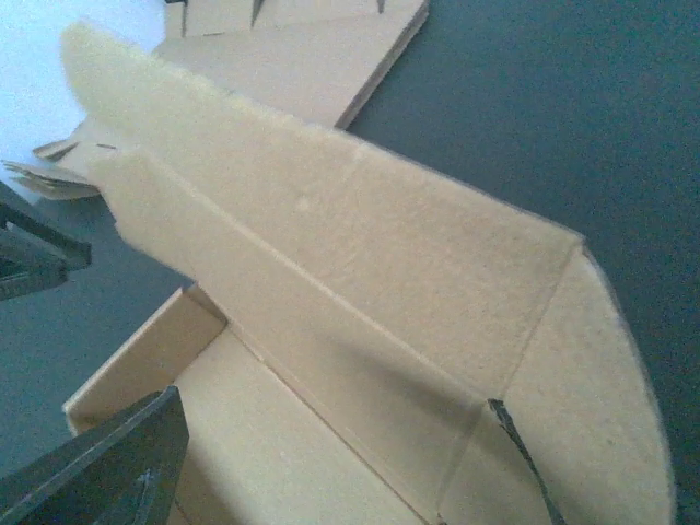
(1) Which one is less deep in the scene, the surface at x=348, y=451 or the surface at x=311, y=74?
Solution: the surface at x=348, y=451
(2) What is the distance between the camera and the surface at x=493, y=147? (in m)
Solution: 0.320 meters
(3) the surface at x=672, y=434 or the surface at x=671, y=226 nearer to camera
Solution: the surface at x=672, y=434
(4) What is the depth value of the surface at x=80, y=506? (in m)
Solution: 0.063 meters
